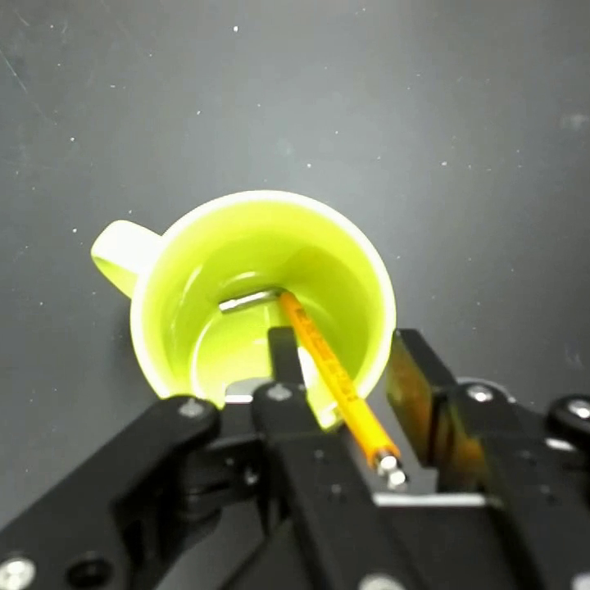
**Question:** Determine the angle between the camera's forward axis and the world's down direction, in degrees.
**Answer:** Approximately 18°.

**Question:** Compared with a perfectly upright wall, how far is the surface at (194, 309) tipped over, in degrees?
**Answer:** Approximately 0°.

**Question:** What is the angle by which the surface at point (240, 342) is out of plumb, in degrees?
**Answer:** Approximately 88°.

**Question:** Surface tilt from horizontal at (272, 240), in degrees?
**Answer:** Approximately 89°.

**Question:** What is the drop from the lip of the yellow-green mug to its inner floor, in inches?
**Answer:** Approximately 4 in.

